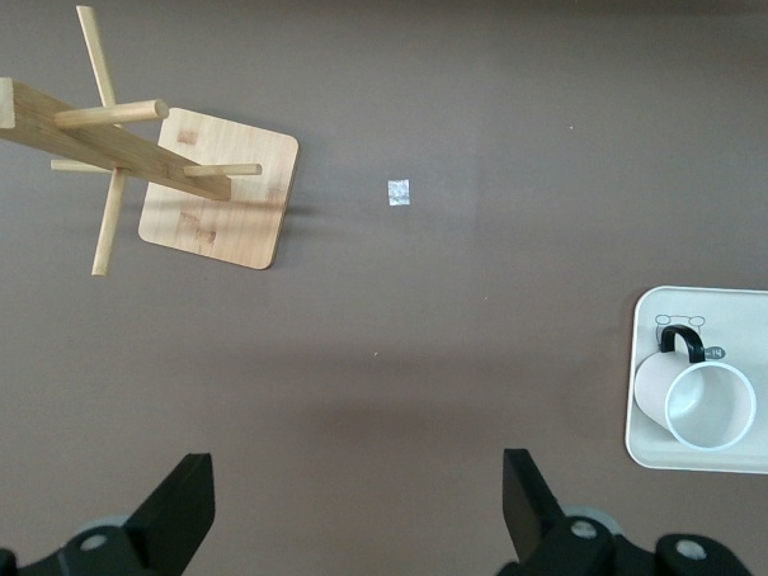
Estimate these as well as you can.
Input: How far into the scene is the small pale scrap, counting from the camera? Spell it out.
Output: Fifty-eight centimetres.
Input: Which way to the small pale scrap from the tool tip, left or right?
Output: Right.
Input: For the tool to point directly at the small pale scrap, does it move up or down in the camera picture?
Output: Up.
